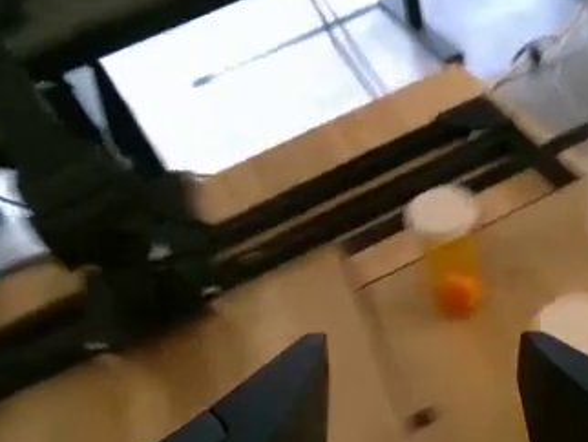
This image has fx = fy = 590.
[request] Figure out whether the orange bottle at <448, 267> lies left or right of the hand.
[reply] right
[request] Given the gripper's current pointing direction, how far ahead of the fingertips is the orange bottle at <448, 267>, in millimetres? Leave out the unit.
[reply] 143
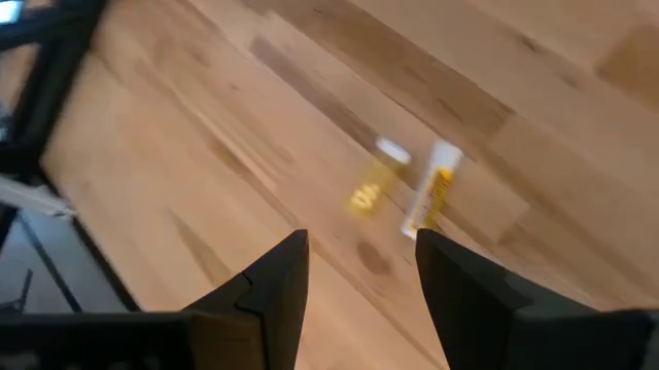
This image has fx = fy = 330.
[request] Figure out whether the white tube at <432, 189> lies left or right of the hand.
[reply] right
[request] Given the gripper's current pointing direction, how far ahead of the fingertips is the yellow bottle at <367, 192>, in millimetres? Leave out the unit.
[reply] 158
